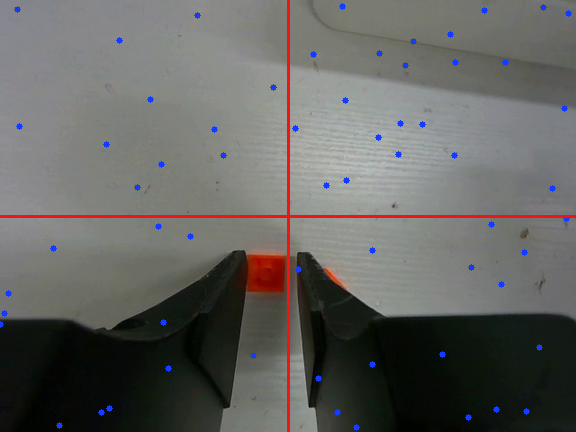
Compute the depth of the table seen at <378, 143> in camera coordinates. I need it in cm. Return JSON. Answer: {"estimate_cm": 16.3}
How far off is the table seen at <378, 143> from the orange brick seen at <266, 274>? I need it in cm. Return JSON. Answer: {"estimate_cm": 7.9}
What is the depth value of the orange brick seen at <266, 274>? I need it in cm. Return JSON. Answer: {"estimate_cm": 15.3}
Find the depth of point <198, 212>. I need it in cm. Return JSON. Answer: {"estimate_cm": 15.1}
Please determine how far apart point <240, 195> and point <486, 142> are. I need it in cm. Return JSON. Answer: {"estimate_cm": 12.2}
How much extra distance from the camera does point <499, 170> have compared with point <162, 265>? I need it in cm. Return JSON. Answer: {"estimate_cm": 2.4}
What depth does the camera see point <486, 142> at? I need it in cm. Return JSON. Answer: {"estimate_cm": 17.1}
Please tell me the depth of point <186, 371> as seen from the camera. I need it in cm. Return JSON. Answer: {"estimate_cm": 6.3}
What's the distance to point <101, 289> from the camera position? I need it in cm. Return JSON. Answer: {"estimate_cm": 14.5}
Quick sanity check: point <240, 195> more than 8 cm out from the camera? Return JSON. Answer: {"estimate": true}
